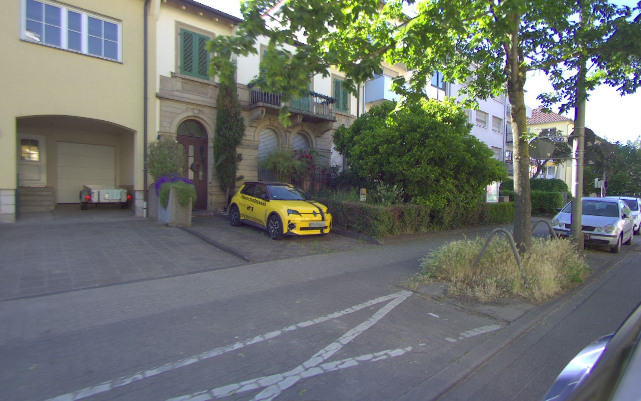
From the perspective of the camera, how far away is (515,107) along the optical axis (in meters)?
6.07

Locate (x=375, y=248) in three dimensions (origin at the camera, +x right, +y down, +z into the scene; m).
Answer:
(1.48, 1.24, 8.27)

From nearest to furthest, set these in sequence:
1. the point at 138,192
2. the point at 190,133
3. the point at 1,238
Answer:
the point at 1,238 → the point at 138,192 → the point at 190,133

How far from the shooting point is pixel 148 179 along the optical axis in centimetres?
1181

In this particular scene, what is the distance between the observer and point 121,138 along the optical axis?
15581 mm

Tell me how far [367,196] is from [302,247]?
4122 mm

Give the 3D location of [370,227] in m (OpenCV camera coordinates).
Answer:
(1.52, 0.84, 9.38)

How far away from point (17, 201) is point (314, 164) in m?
10.2

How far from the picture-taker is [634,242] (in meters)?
10.8

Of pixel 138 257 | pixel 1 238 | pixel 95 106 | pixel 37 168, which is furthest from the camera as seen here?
pixel 37 168

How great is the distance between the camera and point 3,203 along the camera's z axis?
9.49m

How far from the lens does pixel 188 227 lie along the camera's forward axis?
10.2 metres

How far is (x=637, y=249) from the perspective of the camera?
9754mm

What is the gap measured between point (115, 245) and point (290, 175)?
7.53 metres

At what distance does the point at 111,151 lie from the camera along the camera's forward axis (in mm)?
16080

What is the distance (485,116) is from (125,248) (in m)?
31.3

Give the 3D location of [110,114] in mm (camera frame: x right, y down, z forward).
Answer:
(-6864, -2618, 11027)

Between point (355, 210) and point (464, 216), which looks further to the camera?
point (464, 216)

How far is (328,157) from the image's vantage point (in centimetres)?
1666

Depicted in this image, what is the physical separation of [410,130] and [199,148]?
26.8ft

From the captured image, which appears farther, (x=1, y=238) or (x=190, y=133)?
(x=190, y=133)

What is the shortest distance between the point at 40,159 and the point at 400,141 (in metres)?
15.0

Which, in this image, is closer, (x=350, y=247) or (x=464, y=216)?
(x=350, y=247)
